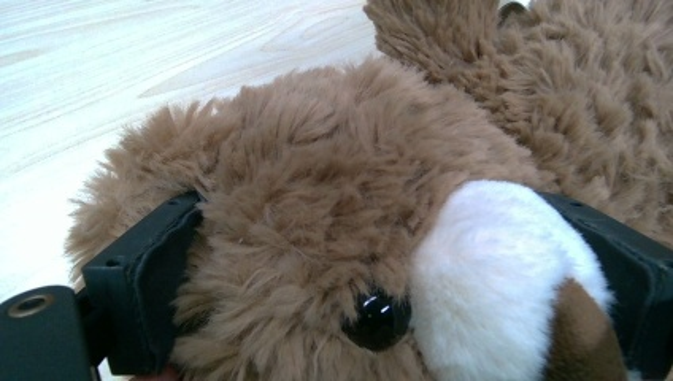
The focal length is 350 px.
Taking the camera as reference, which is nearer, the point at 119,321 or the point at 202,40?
the point at 119,321

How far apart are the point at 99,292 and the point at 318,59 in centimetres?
18.3

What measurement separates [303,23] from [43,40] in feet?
0.51

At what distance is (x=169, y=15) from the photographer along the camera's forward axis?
218 mm

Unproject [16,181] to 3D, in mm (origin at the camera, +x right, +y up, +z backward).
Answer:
(-153, 4, -164)

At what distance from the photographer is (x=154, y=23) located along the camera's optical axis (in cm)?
21.4

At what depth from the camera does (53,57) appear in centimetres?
19.6

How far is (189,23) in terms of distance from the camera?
0.22 m

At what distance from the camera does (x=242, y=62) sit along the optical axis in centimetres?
20.6

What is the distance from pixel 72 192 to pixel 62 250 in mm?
28

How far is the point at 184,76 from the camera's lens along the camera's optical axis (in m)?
0.20

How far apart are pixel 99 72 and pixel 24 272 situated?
113 millimetres

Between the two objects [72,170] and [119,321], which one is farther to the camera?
[72,170]

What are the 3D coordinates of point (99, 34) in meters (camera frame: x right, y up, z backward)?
(-0.143, 0.095, -0.206)

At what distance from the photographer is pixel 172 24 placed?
0.703 feet

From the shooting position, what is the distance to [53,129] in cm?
17.7

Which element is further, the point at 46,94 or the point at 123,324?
the point at 46,94
